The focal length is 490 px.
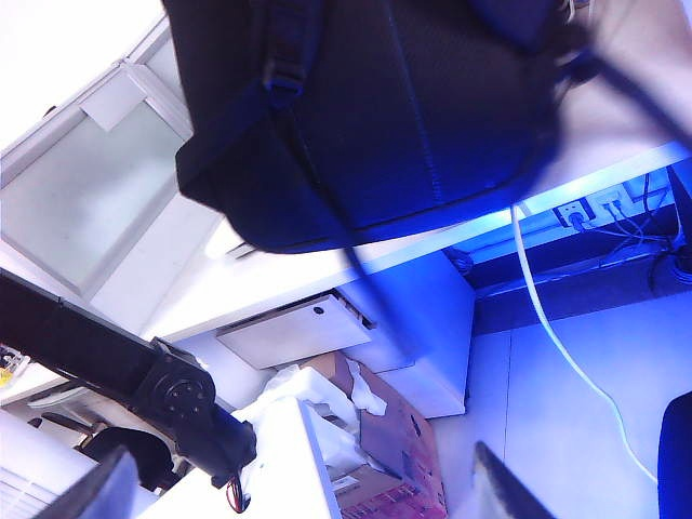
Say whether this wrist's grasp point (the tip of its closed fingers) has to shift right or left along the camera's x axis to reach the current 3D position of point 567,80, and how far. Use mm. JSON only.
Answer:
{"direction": "right", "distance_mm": 294}

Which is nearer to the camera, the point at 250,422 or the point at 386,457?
the point at 250,422

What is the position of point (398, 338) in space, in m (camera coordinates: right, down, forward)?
(0.108, 0.189, 1.145)

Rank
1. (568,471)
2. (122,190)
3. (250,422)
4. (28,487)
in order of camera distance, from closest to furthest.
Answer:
1. (250,422)
2. (28,487)
3. (568,471)
4. (122,190)

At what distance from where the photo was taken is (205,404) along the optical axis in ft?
1.592

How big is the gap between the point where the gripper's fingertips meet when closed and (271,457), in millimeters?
445

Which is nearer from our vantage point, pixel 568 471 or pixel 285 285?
pixel 285 285

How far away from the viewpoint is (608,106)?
1.867 feet

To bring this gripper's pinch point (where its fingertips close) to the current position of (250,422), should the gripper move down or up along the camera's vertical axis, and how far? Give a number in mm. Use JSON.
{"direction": "down", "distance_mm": 152}

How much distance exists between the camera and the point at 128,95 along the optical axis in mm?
1249

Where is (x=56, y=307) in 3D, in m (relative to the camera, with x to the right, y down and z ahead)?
(-0.253, 0.043, 0.424)

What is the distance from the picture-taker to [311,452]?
1.571 feet

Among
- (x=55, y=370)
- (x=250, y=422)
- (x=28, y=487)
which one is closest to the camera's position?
(x=55, y=370)

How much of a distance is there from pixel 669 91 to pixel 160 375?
0.591 meters

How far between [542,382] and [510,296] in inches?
12.82

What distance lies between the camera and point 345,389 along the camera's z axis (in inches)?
43.13

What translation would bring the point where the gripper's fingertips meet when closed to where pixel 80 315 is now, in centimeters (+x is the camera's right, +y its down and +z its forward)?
(-22.9, 1.3, 33.8)

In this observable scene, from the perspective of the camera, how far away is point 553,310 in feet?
4.441

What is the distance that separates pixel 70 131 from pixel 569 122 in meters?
1.079

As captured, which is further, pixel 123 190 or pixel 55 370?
pixel 123 190

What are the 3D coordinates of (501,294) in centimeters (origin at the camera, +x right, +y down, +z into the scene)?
(46.0, 11.3, 152.2)

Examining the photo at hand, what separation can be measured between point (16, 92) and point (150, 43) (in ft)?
1.547

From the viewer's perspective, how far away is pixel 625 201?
1.243 m

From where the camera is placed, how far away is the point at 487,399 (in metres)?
1.300

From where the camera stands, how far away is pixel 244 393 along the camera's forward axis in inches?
49.10

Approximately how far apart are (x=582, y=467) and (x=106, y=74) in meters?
1.417

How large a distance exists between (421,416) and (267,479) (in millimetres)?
879
